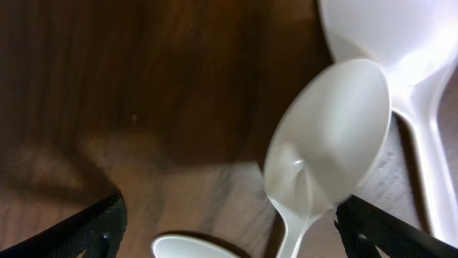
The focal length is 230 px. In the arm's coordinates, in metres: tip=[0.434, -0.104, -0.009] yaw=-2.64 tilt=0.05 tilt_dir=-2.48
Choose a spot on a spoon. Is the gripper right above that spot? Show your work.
Spoon: at (330, 136)
Going straight down, the gripper lands at: (226, 209)
Offset right in the image ~ 0.035 m
Offset up in the image ~ 0.035 m
Image right, in the arm's axes = (cos(yaw), sin(yaw)) = (cos(-2.64), sin(-2.64)) = (-0.877, -0.481)
Image up, in the arm's axes = (-sin(yaw), cos(yaw)) = (0.481, -0.877)
Move = offset right * image right + offset up * image up = 0.035 * (-0.877, -0.481) + 0.035 * (0.481, -0.877) = (-0.014, -0.048) m
New position = tip + move = (0.434, -0.104) + (-0.014, -0.048) = (0.420, -0.152) m
Length of the move = sqrt((-0.014)**2 + (-0.048)**2) = 0.050 m
Lined up (within 0.02 m)? 0.050 >= 0.02, so no
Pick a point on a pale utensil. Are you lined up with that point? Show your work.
Pale utensil: at (396, 32)
Going straight down, the gripper lands at: (226, 209)
Offset right in the image ~ 0.049 m
Offset up in the image ~ 0.069 m
Image right, in the arm's axes = (cos(yaw), sin(yaw)) = (cos(-2.64), sin(-2.64)) = (-0.877, -0.481)
Image up, in the arm's axes = (-sin(yaw), cos(yaw)) = (0.481, -0.877)
Move = offset right * image right + offset up * image up = 0.049 * (-0.877, -0.481) + 0.069 * (0.481, -0.877) = (-0.010, -0.084) m
New position = tip + move = (0.434, -0.104) + (-0.010, -0.084) = (0.424, -0.188) m
Length of the move = sqrt((-0.010)**2 + (-0.084)**2) = 0.085 m
Lined up (within 0.02 m)? 0.085 >= 0.02, so no
